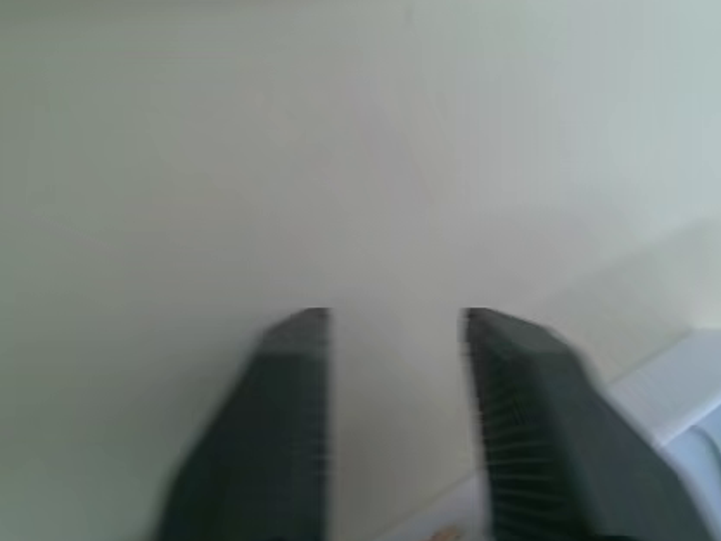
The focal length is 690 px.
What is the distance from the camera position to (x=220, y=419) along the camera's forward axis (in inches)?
2.76

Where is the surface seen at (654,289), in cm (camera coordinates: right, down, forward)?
(6.4, 0.4, 15.1)

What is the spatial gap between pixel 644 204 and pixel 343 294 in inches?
3.17

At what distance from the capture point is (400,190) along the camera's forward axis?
12.2 cm

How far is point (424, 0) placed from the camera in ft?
0.429

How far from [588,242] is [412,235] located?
0.044m

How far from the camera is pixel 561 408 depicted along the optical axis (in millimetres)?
71

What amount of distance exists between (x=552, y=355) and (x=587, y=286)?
6.7 centimetres

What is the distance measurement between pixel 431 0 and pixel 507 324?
71mm

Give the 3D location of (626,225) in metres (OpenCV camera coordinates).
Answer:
(0.057, -0.010, 0.149)

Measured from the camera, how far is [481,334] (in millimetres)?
90

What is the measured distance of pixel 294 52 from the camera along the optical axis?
0.380ft

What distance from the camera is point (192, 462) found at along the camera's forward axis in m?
0.067

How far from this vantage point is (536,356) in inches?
3.10

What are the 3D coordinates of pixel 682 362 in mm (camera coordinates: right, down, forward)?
(62, 18, 133)

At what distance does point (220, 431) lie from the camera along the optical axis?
0.069 m
